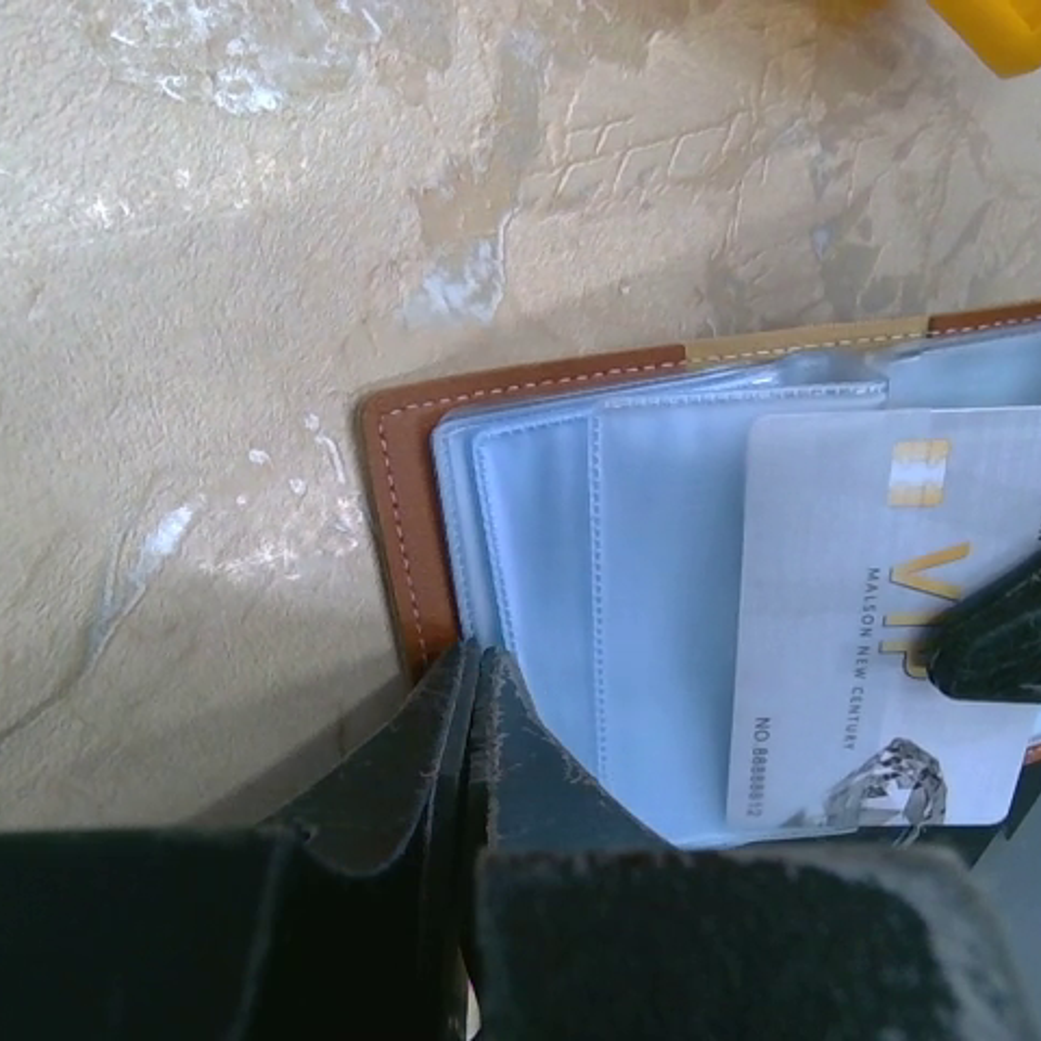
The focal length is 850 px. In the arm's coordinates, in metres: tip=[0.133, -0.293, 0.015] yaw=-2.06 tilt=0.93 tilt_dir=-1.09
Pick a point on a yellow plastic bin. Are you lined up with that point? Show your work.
Yellow plastic bin: at (998, 37)
Going straight down, the gripper lands at: (457, 659)
Gap right in the image: about 0.127 m
Gap up in the image: about 0.131 m
Image right, in the arm's axes = (cos(yaw), sin(yaw)) = (cos(-2.06), sin(-2.06)) = (-0.470, -0.883)
Image up, in the arm's axes = (-sin(yaw), cos(yaw)) = (0.883, -0.470)
Move = gap right * image right + gap up * image up = 0.127 * (-0.470, -0.883) + 0.131 * (0.883, -0.470) = (0.056, -0.174) m
New position = tip + move = (0.133, -0.293) + (0.056, -0.174) = (0.189, -0.467) m
Length of the move = sqrt(0.056^2 + (-0.174)^2) = 0.183 m
Lined up (within 0.02 m)? 0.183 >= 0.02, so no
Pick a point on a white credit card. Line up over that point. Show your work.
White credit card: at (883, 515)
Going straight down, the gripper lands at: (457, 659)
Gap right in the image: about 0.045 m
Gap up in the image: about 0.028 m
Image right, in the arm's axes = (cos(yaw), sin(yaw)) = (cos(-2.06), sin(-2.06)) = (-0.470, -0.883)
Image up, in the arm's axes = (-sin(yaw), cos(yaw)) = (0.883, -0.470)
Move = gap right * image right + gap up * image up = 0.045 * (-0.470, -0.883) + 0.028 * (0.883, -0.470) = (0.004, -0.053) m
New position = tip + move = (0.133, -0.293) + (0.004, -0.053) = (0.137, -0.346) m
Length of the move = sqrt(0.004^2 + (-0.053)^2) = 0.053 m
Lined up already (within 0.02 m)? 0.053 >= 0.02, so no
